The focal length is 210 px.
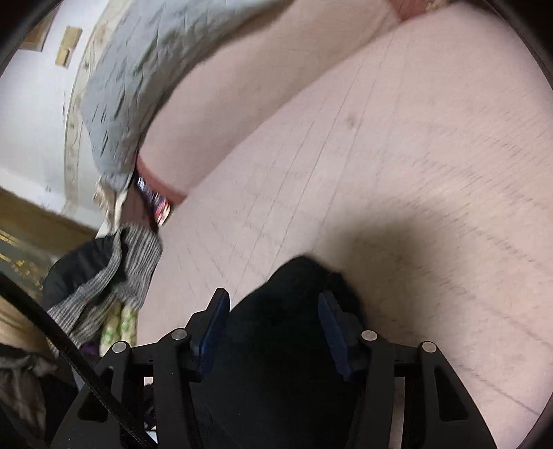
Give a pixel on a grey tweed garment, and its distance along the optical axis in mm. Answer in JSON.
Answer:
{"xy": [111, 276], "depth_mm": 500}

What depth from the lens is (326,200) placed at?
172 mm

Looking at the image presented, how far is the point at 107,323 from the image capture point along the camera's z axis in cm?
46.6

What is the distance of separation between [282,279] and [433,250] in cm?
11.5

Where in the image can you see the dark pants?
(287, 345)

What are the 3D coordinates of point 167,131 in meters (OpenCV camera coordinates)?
(-0.226, -0.226, 0.371)

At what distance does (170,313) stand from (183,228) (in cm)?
18.1

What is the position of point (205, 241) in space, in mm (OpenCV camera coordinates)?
(-105, 8, 319)

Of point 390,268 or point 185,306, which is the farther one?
point 185,306

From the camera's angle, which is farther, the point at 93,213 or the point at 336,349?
the point at 93,213

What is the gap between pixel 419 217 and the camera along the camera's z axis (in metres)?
0.110

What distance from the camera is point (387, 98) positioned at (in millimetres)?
149

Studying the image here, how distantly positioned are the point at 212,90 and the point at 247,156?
148mm

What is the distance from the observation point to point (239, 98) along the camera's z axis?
0.307 m

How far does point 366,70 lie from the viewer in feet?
0.589

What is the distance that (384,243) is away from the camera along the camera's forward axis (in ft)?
0.409

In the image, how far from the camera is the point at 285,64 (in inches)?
9.85

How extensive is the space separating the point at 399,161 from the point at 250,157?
0.228 meters

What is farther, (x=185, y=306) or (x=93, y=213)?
(x=93, y=213)
